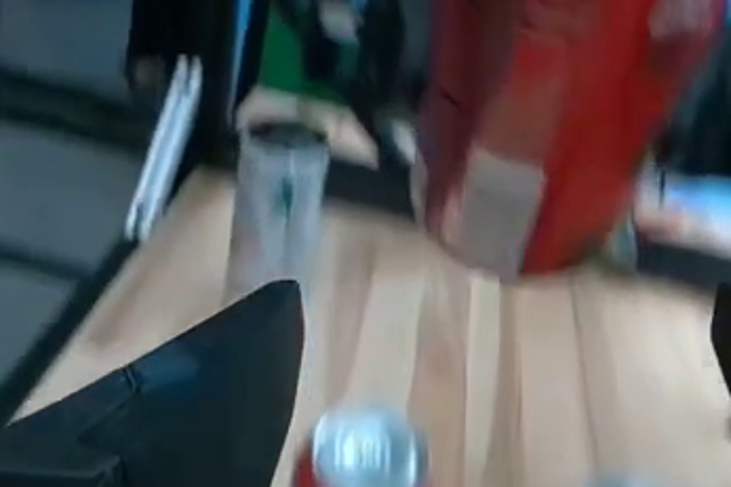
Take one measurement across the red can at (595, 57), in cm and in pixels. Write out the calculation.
Physical size: about 6.0 cm
Opposite edges: (433, 40), (695, 69)
Size in pixels = sqrt((695 - 433)^2 + (69 - 40)^2) = 264 px
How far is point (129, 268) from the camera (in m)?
0.526
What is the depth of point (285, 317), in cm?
9.4
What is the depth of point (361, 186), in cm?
68.6
